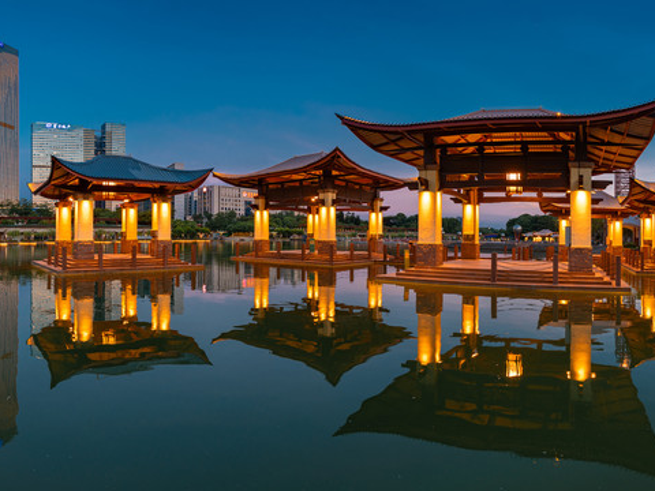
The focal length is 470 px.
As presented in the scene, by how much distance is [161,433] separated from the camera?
423 cm

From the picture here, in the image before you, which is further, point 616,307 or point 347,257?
point 347,257

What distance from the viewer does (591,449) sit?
12.3 ft

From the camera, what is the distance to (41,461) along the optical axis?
3.77 meters

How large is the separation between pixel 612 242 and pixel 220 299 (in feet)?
97.8

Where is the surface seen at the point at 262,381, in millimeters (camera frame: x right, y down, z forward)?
(-760, 1618, 5641)

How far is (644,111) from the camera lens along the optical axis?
12.7m

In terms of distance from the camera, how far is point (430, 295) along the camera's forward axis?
1322 cm

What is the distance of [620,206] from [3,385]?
30400mm

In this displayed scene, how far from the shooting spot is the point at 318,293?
1384 centimetres

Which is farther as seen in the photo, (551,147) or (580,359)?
(551,147)

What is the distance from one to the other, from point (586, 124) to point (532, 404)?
12.1 meters

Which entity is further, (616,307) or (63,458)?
(616,307)

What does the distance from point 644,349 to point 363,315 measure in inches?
203

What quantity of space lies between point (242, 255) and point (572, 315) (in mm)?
25241

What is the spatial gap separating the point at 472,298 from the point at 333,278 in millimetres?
6953

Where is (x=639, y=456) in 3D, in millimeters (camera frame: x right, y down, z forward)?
(2507, 1693, 3632)

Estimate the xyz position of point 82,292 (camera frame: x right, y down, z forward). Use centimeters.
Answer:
(-713, 138, 1414)

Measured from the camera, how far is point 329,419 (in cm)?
443

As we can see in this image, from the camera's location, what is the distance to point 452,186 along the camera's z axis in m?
17.3

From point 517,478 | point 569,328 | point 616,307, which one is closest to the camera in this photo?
point 517,478

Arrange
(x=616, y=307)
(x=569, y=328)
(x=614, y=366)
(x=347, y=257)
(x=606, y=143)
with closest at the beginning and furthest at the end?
(x=614, y=366), (x=569, y=328), (x=616, y=307), (x=606, y=143), (x=347, y=257)

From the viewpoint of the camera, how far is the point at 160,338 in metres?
8.00
